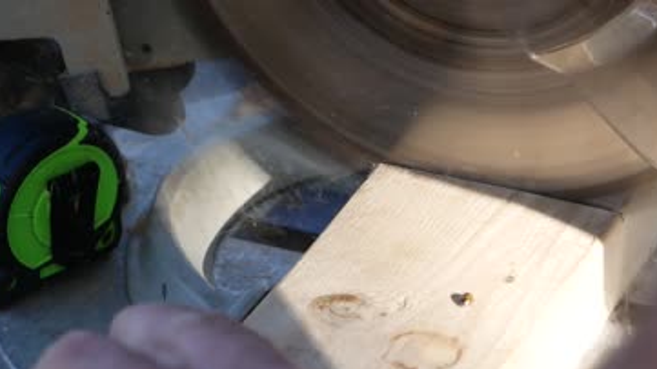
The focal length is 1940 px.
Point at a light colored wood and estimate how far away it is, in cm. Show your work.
Location: (417, 319)
Edges: (253, 329), (646, 257)
Span in the image = sqrt((646 - 253)^2 + (329 - 257)^2) = 400 px
Real span: about 13.5 cm
Depth = focal length * real span / span in the image = 1940 * 13.5 / 400 = 65.5 cm
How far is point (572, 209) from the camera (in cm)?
71.6
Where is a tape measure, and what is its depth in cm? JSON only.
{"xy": [33, 204], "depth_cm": 79.6}
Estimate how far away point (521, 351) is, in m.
0.637
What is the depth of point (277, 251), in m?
0.865
